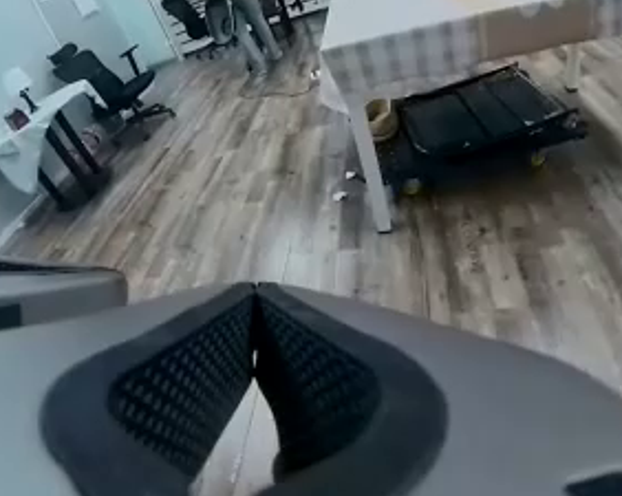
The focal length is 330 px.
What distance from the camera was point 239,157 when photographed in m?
1.94

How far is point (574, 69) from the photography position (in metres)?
1.34

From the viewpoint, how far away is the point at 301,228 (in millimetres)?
1443

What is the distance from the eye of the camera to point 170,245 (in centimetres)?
159.7

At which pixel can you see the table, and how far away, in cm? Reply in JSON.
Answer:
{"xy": [510, 7], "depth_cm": 60.9}

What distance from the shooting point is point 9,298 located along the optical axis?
0.09 metres

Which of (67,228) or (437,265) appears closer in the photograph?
(437,265)

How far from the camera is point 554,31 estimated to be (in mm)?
634

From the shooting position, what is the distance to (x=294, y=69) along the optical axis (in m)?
2.56

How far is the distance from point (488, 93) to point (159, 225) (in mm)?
1772

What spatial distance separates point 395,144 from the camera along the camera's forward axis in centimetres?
134.5

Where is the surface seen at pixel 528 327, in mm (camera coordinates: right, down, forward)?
(626, 264, 954)

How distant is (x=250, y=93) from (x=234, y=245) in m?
1.63

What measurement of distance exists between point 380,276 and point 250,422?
2.038 feet

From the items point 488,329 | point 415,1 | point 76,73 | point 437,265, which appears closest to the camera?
point 415,1

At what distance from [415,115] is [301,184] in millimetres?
629

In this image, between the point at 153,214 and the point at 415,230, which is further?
the point at 153,214

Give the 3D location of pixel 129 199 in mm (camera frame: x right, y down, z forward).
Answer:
(-1181, -259, 1998)
